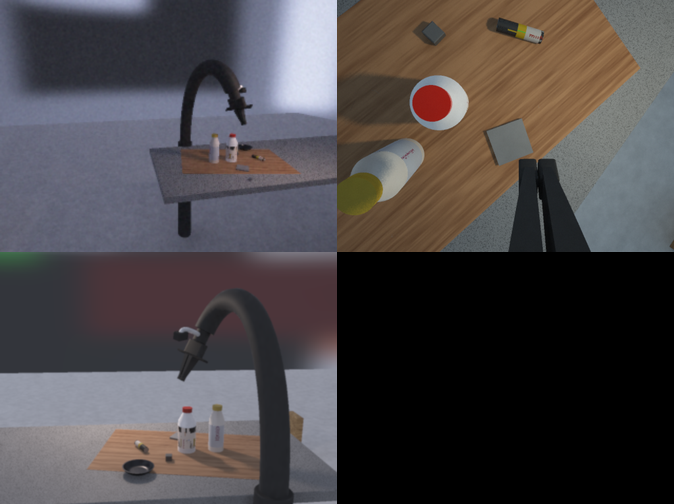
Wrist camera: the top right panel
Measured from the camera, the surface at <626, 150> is 1.093 metres away.
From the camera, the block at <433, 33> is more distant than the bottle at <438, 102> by 0.106 metres.
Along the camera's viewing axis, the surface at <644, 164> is 1.115 metres out.
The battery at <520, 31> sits 0.312 metres from the camera.
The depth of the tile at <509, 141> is 0.338 metres.
